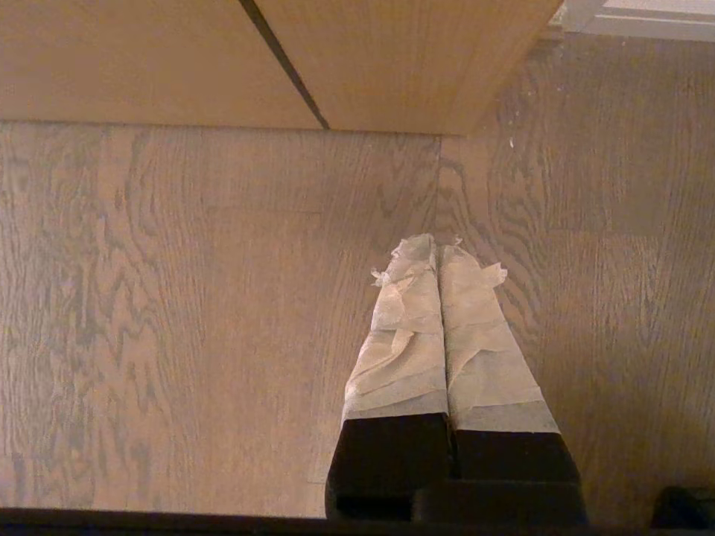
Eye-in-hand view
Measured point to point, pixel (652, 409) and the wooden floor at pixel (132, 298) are 654mm apart.
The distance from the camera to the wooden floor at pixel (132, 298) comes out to 607mm.
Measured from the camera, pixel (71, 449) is 630mm away.
